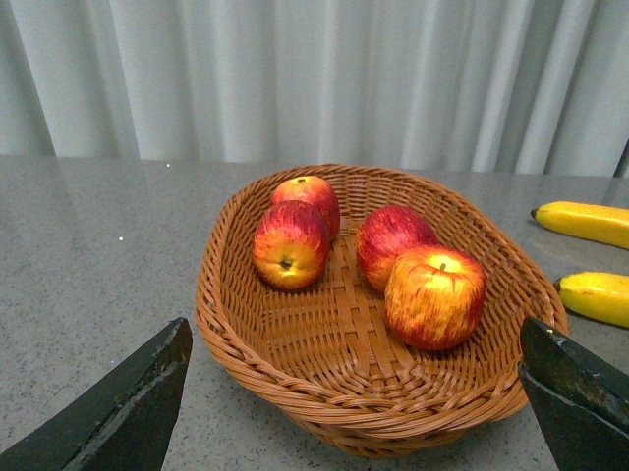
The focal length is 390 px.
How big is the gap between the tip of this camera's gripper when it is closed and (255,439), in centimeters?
16.8

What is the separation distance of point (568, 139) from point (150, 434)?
0.768 metres

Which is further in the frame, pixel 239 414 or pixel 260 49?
pixel 260 49

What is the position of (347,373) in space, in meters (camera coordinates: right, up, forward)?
(0.022, -0.089, 0.265)

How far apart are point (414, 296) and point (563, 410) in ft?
0.571

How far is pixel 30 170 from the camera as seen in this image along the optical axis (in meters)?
0.623

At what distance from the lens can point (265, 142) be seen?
0.681m

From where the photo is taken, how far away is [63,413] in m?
0.067

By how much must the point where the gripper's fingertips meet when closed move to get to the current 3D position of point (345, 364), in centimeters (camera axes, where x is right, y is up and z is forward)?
(1.3, -6.4, 16.9)

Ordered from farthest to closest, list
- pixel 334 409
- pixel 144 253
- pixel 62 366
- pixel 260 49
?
pixel 260 49 → pixel 144 253 → pixel 62 366 → pixel 334 409

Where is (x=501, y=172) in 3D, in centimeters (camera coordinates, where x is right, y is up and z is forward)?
(33.0, 12.2, 68.8)

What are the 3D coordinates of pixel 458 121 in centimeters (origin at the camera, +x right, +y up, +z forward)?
(24.1, 20.2, 65.4)

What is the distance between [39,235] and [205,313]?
0.325 meters

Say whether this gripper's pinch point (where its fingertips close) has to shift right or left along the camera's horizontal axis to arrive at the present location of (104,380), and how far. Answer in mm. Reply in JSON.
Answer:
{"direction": "left", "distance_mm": 49}

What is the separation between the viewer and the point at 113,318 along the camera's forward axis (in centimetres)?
32.3

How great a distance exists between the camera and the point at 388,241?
0.305 metres

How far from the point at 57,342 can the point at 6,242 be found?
0.206 m

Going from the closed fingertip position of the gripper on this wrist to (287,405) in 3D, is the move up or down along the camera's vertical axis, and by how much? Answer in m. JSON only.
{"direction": "down", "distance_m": 0.056}

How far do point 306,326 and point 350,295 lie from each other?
0.057 metres

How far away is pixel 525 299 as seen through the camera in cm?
26.6

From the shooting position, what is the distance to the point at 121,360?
284 mm

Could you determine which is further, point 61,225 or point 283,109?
point 283,109

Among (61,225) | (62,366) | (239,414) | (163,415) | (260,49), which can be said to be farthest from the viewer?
(260,49)

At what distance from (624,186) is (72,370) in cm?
76.4

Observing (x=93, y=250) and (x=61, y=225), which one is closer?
(x=93, y=250)

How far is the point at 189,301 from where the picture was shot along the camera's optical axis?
1.126 ft

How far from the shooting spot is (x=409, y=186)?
43.6 centimetres
